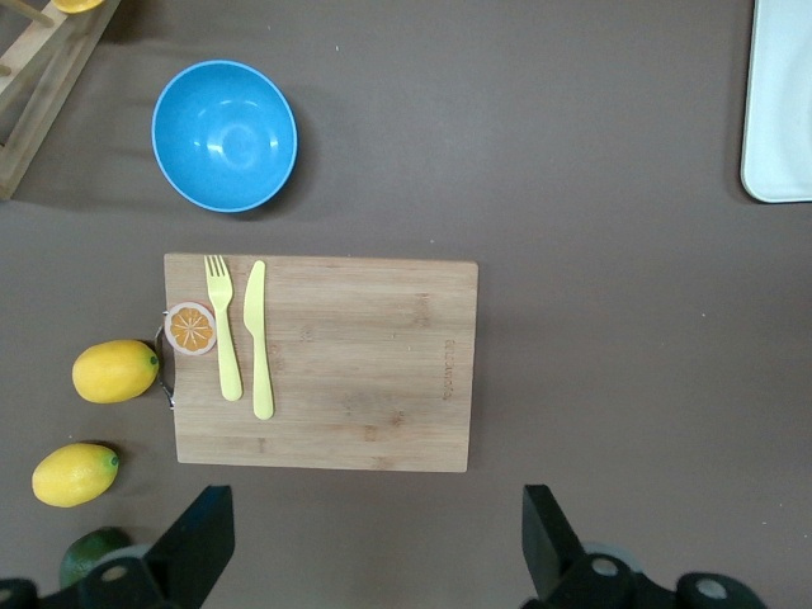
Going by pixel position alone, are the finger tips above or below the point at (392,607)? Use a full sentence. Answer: The finger tips appear above the point at (392,607) in the image.
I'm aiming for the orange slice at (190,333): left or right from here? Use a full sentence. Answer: The side of the gripper that the orange slice at (190,333) is on is the left.
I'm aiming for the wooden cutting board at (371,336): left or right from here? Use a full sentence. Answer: The side of the gripper that the wooden cutting board at (371,336) is on is the left.
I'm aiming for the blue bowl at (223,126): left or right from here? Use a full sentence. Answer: The side of the gripper that the blue bowl at (223,126) is on is the left.
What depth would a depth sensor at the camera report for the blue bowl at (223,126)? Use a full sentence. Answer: The camera sees the blue bowl at (223,126) at a depth of 49.3 centimeters.
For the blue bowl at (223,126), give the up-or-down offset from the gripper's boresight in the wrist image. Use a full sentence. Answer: In the wrist camera image, the vertical offset of the blue bowl at (223,126) from the gripper's pointing line is 21.8 centimeters up.
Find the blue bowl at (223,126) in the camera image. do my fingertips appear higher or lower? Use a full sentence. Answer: In the camera image, the fingertips appear lower than the blue bowl at (223,126).
